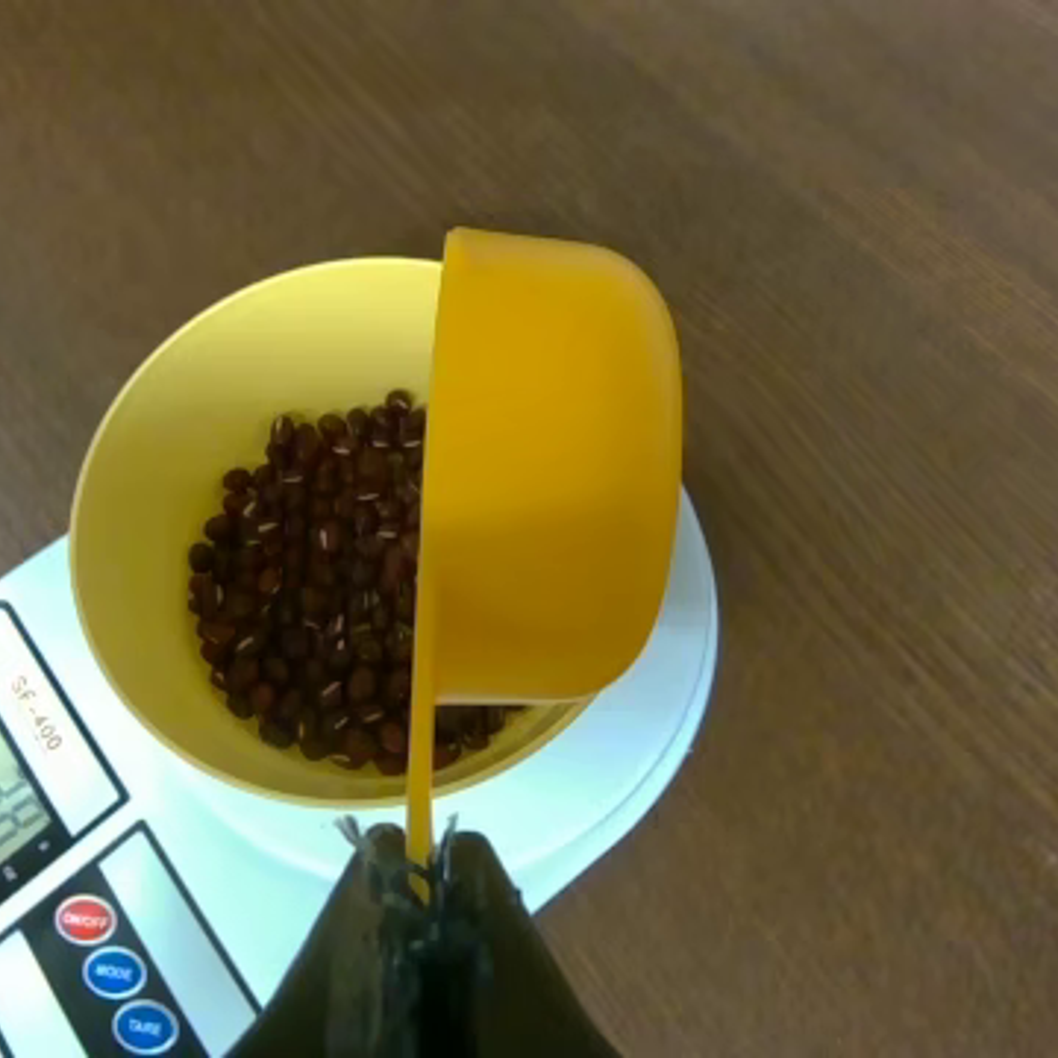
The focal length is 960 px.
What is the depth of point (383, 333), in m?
0.227
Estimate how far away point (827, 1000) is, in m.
0.228
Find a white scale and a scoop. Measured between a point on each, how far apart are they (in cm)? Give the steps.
White scale: at (110, 883), depth ≈ 22.7 cm
Scoop: at (553, 407), depth ≈ 10.5 cm
Offset across the image ≈ 13.4 cm
Depth offset = 22.7 − 10.5 = 12.2 cm
Distance = √(offset across the image² + depth offset²) = √(13.4² + 12.2²) = 18.1 cm
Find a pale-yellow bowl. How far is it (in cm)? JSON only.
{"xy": [312, 339], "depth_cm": 22.7}
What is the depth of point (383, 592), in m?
0.225
